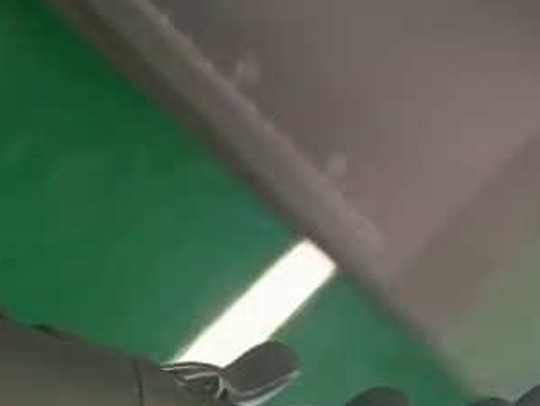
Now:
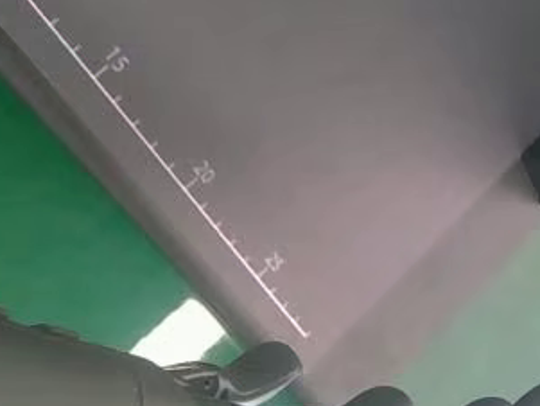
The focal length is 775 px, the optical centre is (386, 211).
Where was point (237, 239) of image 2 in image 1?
[293, 141]
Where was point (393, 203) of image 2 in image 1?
[476, 95]
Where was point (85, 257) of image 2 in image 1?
[134, 164]
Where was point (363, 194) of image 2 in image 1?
[438, 86]
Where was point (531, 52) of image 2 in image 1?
out of view
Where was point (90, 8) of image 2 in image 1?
out of view
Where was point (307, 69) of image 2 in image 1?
out of view
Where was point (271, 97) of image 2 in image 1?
out of view
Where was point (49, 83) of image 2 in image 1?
out of view
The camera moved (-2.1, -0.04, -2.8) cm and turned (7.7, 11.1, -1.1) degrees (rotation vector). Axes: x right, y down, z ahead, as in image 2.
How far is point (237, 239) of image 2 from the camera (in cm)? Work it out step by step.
In image 1: (293, 141)
Lens distortion: small
With the camera's turn undone = (293, 141) rotated by (-7.7, -11.1, 1.1) degrees = (136, 242)
Parallax in x = 136 − 237 = -101 px
Pixels from centre = 136 − 386 = -250 px
Depth = (focal length × move right − pixels from centre × move ahead) / parallax = (775 × (-2.1) − (-250) × (-2.8)) / (-101) = (-1627.5 − 700) / (-101) = -2327.5 / (-101) = 23.0 cm
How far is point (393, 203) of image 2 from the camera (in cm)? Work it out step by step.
In image 1: (476, 95)
Lens distortion: small
With the camera's turn undone = (476, 95) rotated by (-7.7, -11.1, 1.1) degrees = (326, 201)
Parallax in x = 326 − 393 = -67 px
Pixels from centre = 326 − 386 = -60 px
Depth = (focal length × move right − pixels from centre × move ahead) / parallax = (775 × (-2.1) − (-60) × (-2.8)) / (-67) = (-1627.5 − 168) / (-67) = -1795.5 / (-67) = 26.8 cm
